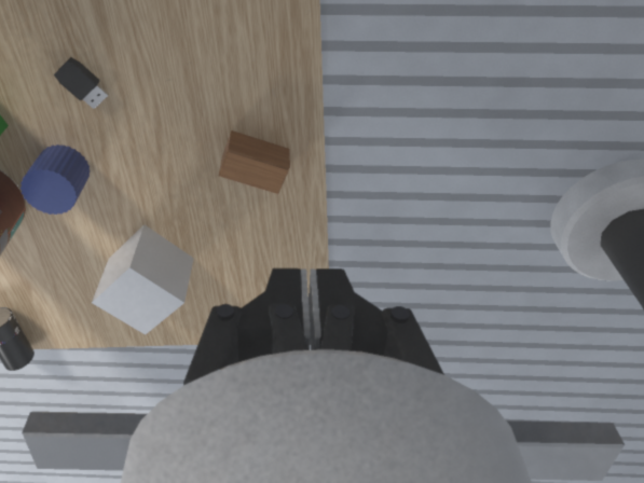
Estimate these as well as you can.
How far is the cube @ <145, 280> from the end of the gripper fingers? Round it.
Roughly 24 cm.
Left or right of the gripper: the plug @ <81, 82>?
Left.
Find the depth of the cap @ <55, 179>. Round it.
Roughly 36 cm.
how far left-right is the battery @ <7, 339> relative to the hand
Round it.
Left 22 cm.
